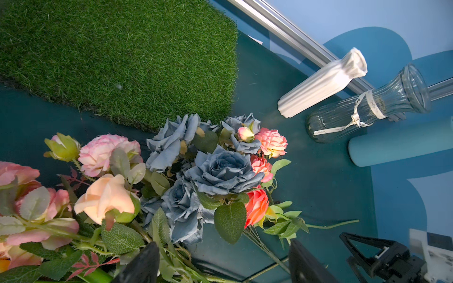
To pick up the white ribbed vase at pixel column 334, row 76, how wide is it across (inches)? approx. 2.1 inches
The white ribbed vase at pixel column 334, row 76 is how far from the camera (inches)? approx. 11.9 inches
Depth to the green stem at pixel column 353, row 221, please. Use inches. approx. 18.9 inches
